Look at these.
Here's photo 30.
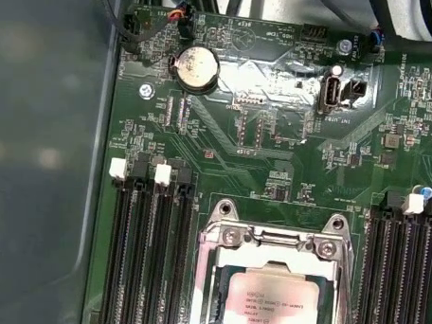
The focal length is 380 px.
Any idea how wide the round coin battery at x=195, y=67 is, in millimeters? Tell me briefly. The round coin battery at x=195, y=67 is roughly 22 mm across.
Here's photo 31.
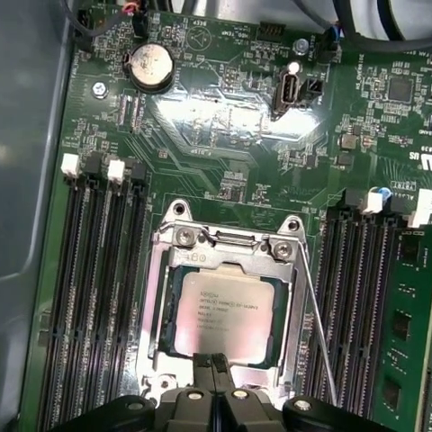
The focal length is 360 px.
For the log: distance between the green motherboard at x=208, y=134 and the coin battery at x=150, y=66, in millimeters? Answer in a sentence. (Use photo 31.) The Euclidean distance from the green motherboard at x=208, y=134 to the coin battery at x=150, y=66 measures 42 mm.
